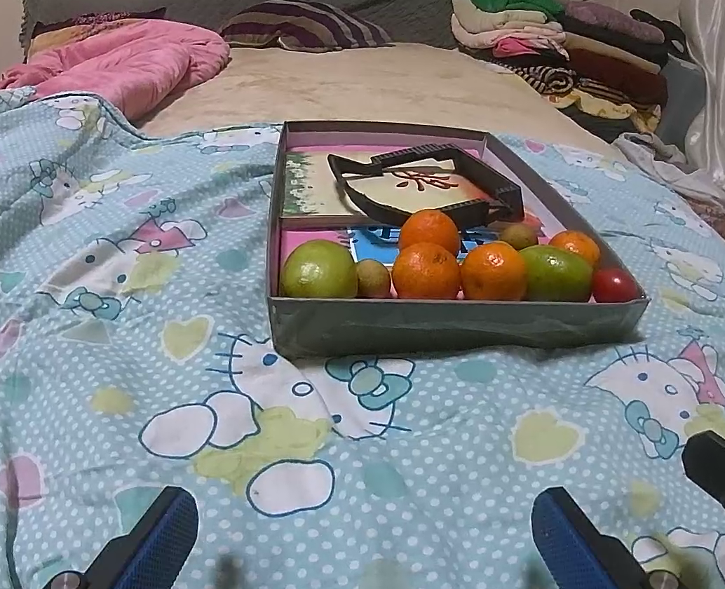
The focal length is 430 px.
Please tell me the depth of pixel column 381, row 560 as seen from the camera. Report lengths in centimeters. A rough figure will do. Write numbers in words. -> Thirteen centimetres.
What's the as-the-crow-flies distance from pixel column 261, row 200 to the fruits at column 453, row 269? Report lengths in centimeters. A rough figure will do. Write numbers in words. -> Nineteen centimetres.
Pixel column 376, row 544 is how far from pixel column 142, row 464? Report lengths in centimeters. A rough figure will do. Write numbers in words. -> Ten centimetres.
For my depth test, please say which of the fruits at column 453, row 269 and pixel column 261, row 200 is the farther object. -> Pixel column 261, row 200.
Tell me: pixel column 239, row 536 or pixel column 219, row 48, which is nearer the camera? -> Pixel column 239, row 536.
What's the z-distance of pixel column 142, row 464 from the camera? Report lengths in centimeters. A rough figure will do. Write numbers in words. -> Fourteen centimetres.
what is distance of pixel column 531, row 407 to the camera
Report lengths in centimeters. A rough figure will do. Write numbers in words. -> Twenty centimetres.
